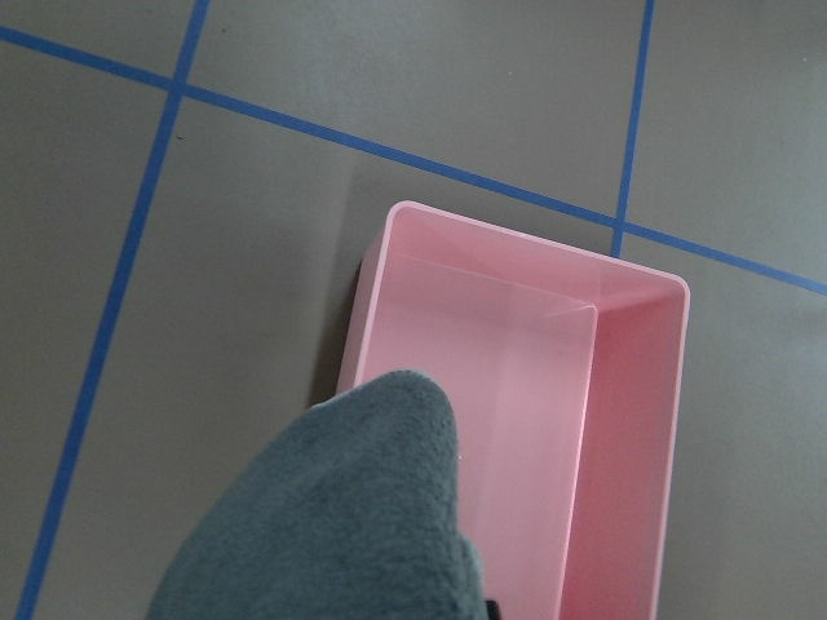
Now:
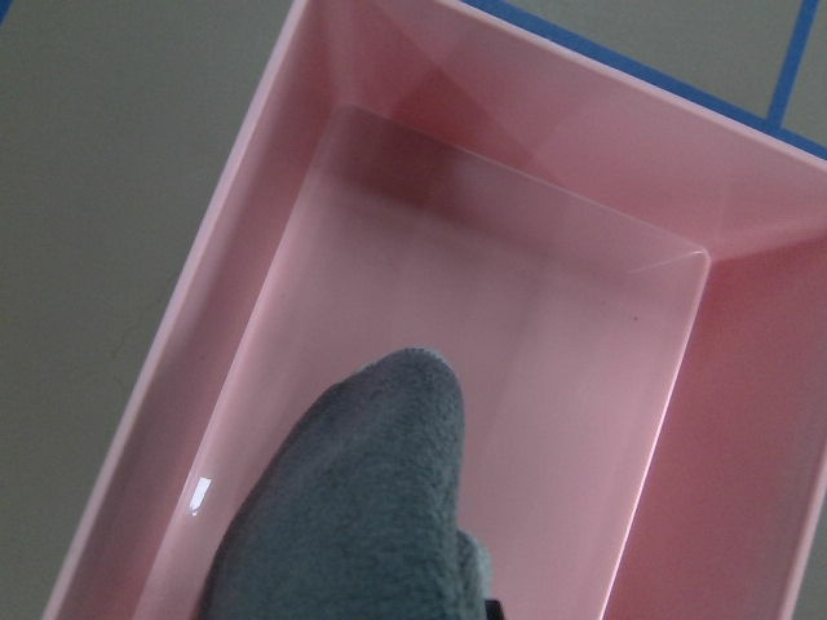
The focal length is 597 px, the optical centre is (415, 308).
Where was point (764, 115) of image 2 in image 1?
[615, 215]
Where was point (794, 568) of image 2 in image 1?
[666, 481]
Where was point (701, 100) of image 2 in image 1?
[577, 211]
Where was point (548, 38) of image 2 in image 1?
[484, 186]
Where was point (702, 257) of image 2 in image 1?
[592, 309]
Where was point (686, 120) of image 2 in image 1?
[582, 257]
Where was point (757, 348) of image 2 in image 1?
[632, 365]
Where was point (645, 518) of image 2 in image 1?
[584, 473]
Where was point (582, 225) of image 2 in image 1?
[522, 301]
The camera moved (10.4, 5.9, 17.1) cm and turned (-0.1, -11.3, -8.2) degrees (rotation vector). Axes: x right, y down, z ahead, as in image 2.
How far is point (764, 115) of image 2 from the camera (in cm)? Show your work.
Same point in image 1: (615, 215)
Lens distortion: small
With the camera's turn undone = (615, 215) rotated by (0.1, 11.3, 8.2) degrees = (770, 246)
Shift in y = 246 - 115 = 131 px
Pixels from centre = 246 - 308 = -62 px
Depth = (focal length * move down - pixels from centre * move ahead) / shift = (597 * 5.9 - (-62) * 17.1) / 131 = (3522.3 - (-1060.2)) / 131 = 4582.5 / 131 = 35.0 cm
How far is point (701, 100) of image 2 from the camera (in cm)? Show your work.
Same point in image 1: (577, 211)
Lens distortion: small
With the camera's turn undone = (577, 211) rotated by (0.1, 11.3, 8.2) degrees = (726, 237)
Shift in y = 237 - 100 = 137 px
Pixels from centre = 237 - 308 = -71 px
Depth = (focal length * move down - pixels from centre * move ahead) / shift = (597 * 5.9 - (-71) * 17.1) / 137 = (3522.3 - (-1214.1)) / 137 = 4736.4 / 137 = 34.6 cm
